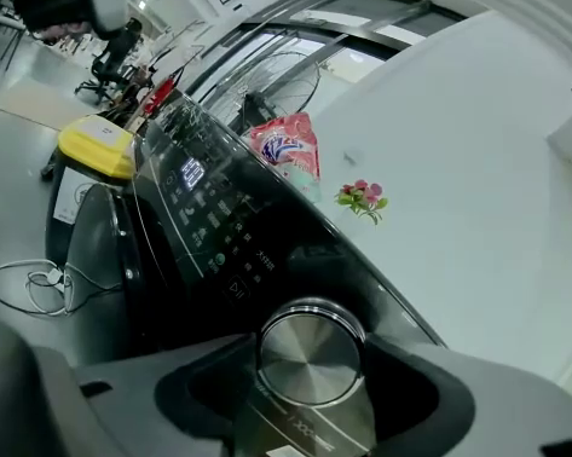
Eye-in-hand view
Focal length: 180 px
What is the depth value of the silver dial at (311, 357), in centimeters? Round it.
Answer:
It's 8 cm away.
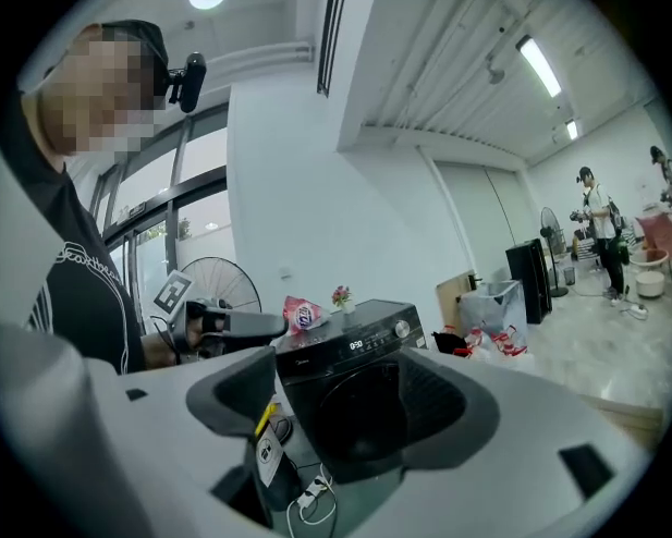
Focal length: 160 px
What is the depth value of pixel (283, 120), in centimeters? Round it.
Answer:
It's 152 cm away.
